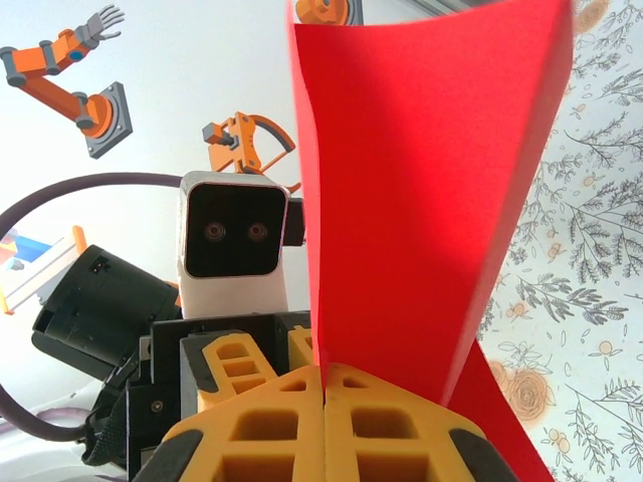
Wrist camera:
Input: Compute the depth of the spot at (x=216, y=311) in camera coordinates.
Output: 0.181 m
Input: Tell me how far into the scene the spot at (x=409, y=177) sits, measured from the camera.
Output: 0.100 m
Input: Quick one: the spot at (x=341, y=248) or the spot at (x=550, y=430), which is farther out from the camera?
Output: the spot at (x=550, y=430)
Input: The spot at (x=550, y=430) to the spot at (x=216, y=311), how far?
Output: 0.277 m
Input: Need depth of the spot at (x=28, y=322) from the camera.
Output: 0.539 m
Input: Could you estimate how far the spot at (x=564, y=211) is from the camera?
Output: 0.363 m
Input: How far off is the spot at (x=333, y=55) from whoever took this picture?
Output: 0.105 m
